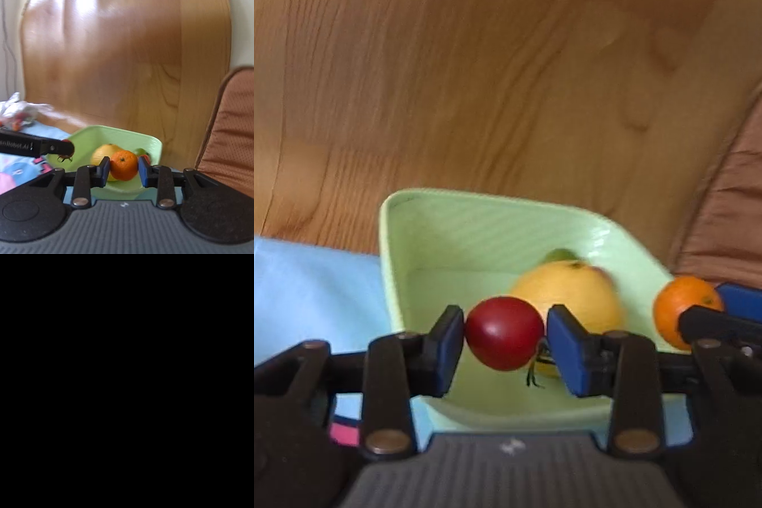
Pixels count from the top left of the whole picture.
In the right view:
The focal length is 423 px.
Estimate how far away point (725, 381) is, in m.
0.07
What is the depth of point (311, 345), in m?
0.09
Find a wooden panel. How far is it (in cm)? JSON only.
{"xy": [444, 25], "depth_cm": 23.6}
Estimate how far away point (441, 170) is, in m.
0.30
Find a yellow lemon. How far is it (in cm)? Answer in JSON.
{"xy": [576, 289], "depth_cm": 20.2}
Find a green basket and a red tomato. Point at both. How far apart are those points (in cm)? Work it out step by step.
Green basket: at (485, 218), depth ≈ 27.3 cm
Red tomato: at (504, 332), depth ≈ 13.9 cm
Gap in the image plane ≈ 4.0 cm
Depth gap = 27.3 - 13.9 = 13.4 cm
Total distance = sqrt(gap in the image plane^2 + depth gap^2) = sqrt(4.0^2 + 13.4^2) = 14.0 cm
